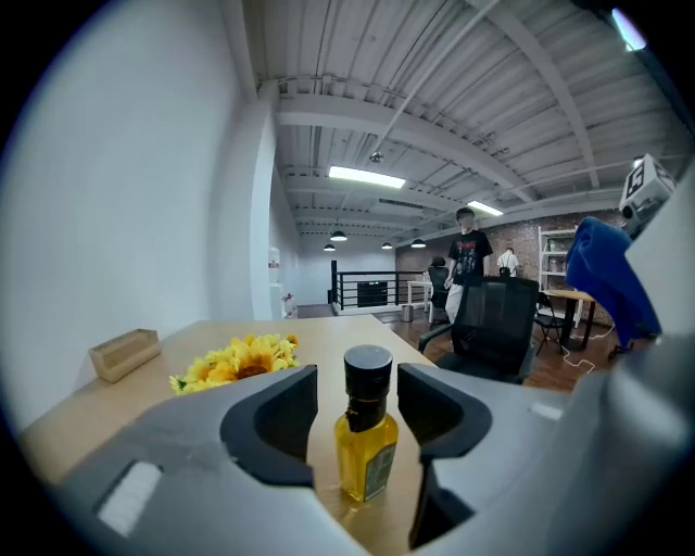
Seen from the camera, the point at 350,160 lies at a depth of 251.1 cm.
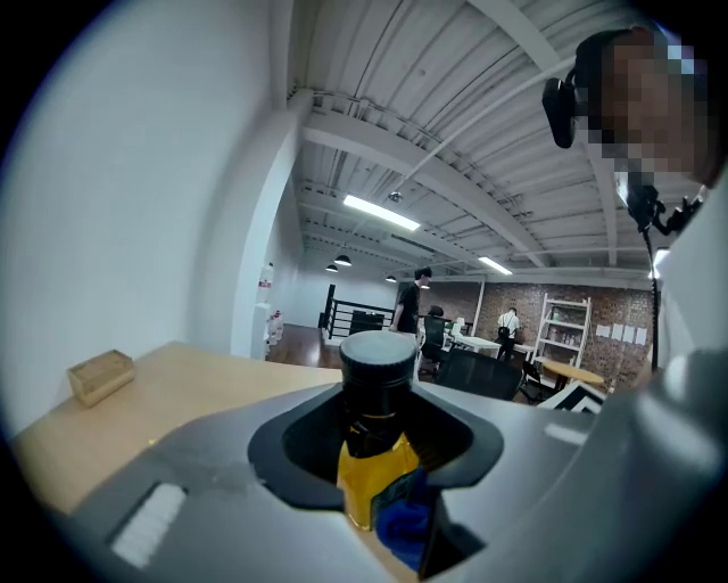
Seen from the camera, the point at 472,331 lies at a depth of 460.3 cm.
